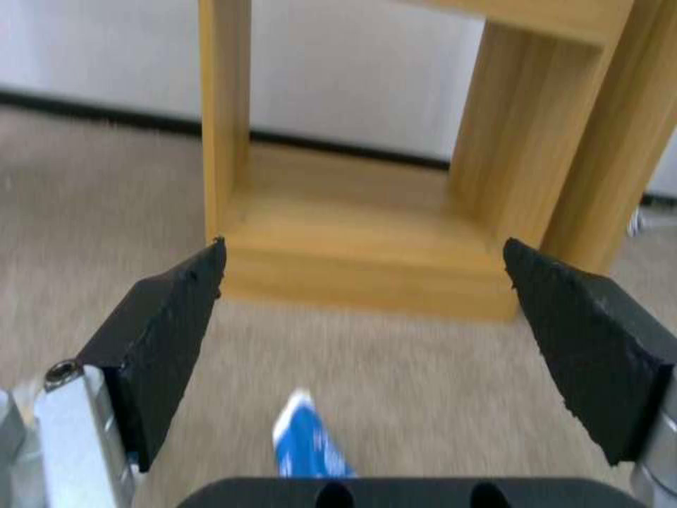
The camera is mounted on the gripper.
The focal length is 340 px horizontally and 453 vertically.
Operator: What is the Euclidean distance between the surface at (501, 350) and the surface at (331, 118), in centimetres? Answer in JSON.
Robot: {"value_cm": 73}
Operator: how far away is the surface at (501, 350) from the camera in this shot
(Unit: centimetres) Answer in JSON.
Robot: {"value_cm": 57}
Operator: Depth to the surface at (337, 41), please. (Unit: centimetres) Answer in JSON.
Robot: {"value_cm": 99}
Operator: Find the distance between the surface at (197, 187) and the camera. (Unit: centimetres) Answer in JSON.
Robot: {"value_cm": 76}
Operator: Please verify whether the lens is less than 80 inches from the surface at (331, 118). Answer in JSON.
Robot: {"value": true}
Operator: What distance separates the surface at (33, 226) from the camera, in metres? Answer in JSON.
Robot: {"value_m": 0.57}
